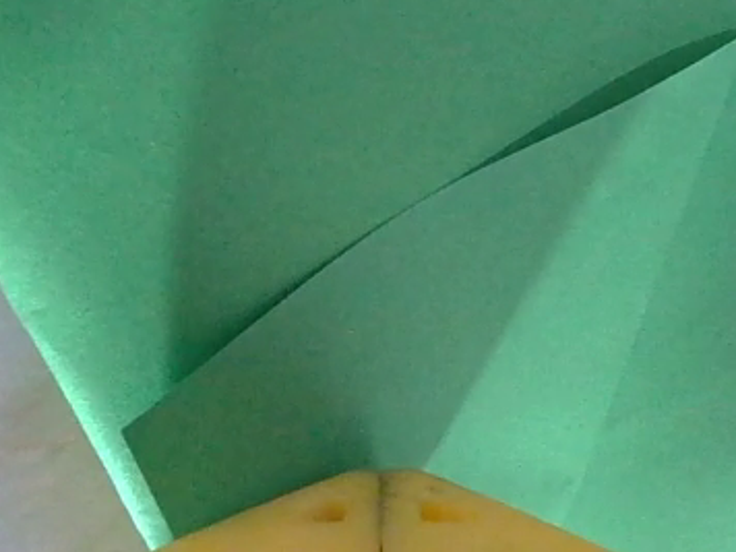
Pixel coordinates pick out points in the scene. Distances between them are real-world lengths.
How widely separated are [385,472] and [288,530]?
18 mm

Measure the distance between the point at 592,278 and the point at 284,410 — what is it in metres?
0.04

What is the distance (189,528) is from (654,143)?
73 millimetres

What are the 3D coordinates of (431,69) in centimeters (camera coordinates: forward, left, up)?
(8.7, -0.7, 2.3)

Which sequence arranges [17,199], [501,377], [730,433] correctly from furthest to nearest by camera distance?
[730,433] > [501,377] > [17,199]

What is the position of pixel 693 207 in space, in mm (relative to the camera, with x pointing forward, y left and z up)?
(112, -45, 10)

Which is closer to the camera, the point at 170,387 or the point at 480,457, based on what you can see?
the point at 170,387

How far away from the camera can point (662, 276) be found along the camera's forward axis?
0.11m

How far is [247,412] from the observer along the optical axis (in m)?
0.09

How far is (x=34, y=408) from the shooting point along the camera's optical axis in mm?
76

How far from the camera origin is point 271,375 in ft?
0.28

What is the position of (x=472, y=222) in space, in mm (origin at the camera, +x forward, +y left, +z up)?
(94, -12, 6)

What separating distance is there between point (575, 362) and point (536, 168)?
2.7 centimetres

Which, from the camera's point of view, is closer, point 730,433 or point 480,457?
point 480,457

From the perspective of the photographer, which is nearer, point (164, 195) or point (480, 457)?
point (164, 195)

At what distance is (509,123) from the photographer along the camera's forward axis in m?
0.09

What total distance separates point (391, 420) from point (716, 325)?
0.183ft

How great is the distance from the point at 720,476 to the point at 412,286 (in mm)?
69

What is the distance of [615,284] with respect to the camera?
107mm

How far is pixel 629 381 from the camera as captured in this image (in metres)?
0.11

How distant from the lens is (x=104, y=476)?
8.1 centimetres

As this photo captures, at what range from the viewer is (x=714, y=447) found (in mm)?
127

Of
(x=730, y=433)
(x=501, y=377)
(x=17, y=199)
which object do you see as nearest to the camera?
(x=17, y=199)
